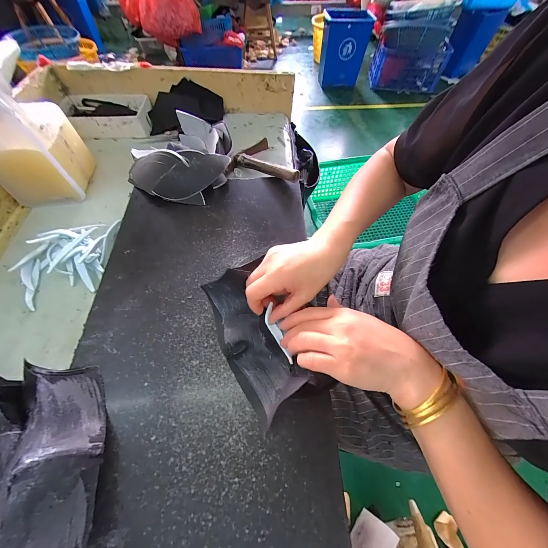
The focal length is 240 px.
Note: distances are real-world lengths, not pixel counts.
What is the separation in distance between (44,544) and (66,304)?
10.59 inches

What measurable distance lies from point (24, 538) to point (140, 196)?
415 millimetres

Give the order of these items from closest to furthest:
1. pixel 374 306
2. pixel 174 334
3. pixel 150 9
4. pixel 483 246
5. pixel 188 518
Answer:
pixel 483 246 < pixel 188 518 < pixel 174 334 < pixel 374 306 < pixel 150 9

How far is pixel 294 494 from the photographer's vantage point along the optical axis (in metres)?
0.224

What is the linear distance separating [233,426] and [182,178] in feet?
1.194

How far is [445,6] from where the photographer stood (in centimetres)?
171.9

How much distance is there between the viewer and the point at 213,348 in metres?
0.292

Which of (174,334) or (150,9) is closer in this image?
(174,334)

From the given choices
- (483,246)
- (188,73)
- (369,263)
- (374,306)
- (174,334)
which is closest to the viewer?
(483,246)

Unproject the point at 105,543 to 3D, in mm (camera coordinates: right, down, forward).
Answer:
(-147, 234, 208)

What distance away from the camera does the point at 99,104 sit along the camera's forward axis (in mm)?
579

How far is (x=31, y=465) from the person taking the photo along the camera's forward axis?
198 millimetres

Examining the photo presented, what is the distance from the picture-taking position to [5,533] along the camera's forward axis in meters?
0.176

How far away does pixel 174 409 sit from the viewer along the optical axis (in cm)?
25.9

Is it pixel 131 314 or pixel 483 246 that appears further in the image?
pixel 131 314

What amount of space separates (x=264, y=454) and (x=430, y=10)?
9.116ft

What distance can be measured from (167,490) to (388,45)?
112.10 inches

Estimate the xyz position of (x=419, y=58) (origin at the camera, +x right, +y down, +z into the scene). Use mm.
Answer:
(1160, -1715, 1906)

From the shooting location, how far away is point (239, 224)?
1.278 ft

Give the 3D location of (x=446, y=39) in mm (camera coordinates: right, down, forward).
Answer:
(1370, -1864, 1898)

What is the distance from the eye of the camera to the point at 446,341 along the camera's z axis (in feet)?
0.611

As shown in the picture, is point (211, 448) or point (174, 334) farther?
point (174, 334)

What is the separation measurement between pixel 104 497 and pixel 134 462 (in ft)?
0.108
